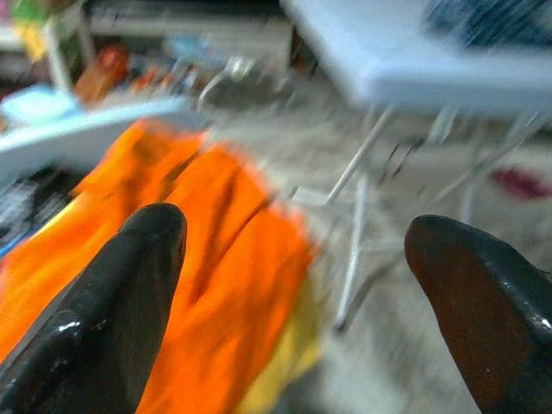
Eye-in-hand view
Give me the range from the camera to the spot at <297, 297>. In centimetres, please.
30 cm.

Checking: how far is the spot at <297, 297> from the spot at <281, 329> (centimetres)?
3 cm.

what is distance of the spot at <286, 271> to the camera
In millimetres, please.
297 mm.

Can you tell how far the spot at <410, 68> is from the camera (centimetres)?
42 cm.

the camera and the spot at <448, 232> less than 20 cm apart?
Yes.

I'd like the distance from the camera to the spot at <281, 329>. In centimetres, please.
28 cm.

